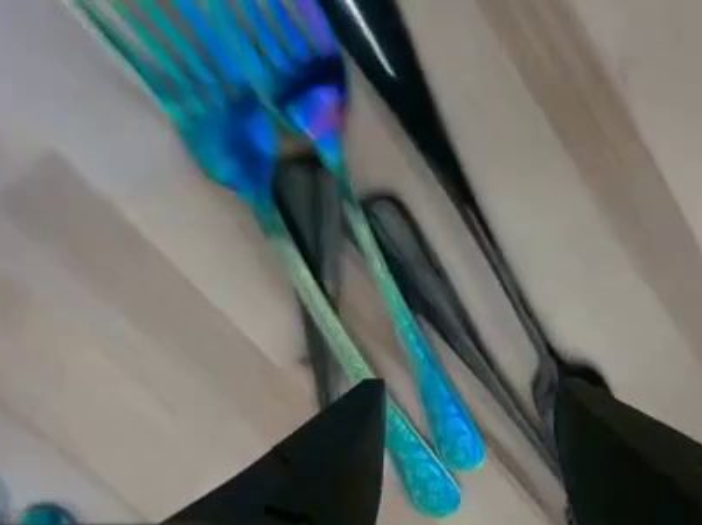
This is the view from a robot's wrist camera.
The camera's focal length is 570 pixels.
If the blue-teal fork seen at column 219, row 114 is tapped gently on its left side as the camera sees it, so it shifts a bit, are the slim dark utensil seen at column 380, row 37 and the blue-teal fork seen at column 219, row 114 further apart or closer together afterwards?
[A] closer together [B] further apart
[A]
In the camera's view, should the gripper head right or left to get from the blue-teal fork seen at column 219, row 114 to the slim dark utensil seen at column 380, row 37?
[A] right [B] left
[A]
